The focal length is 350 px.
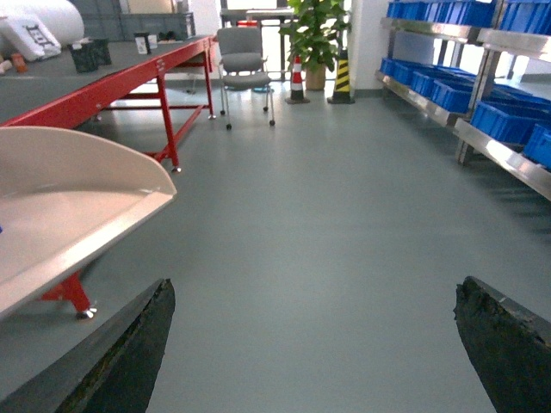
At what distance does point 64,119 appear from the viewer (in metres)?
1.223

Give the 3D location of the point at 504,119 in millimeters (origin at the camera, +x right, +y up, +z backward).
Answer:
(1316, 533, -1952)

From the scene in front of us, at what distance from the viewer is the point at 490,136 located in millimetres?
2062

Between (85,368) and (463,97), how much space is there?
9.677 ft

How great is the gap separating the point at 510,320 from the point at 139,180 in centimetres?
31.4

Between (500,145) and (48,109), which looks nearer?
(48,109)

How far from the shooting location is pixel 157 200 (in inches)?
12.16

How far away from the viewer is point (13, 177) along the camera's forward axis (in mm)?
317

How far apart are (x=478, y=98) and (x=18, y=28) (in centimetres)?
296.7

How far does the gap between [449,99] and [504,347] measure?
290.3cm

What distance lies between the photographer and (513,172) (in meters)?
1.835

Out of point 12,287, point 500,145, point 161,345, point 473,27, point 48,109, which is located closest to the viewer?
point 161,345

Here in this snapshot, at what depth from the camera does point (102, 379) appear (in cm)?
6.7

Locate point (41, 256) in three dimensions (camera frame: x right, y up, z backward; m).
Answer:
(-0.186, -0.036, -0.261)

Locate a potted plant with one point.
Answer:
(314, 34)

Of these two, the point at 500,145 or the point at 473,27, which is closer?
the point at 500,145

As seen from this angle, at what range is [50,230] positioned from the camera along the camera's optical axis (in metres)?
0.284

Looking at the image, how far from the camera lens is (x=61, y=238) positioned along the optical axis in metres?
0.276
